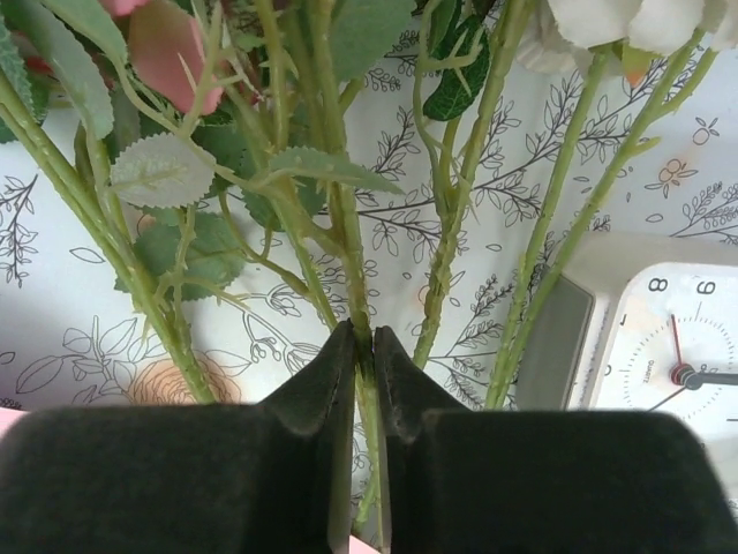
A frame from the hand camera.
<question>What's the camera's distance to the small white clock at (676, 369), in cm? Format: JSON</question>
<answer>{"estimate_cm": 15}</answer>
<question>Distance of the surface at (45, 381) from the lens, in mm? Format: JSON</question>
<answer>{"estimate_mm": 155}</answer>
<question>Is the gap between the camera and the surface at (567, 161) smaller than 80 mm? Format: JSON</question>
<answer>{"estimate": false}</answer>
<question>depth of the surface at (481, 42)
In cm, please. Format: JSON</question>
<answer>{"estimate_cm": 13}</answer>
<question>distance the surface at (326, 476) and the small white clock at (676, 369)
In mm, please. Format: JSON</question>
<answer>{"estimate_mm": 128}</answer>
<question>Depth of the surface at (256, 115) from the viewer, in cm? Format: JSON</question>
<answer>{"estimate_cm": 11}</answer>
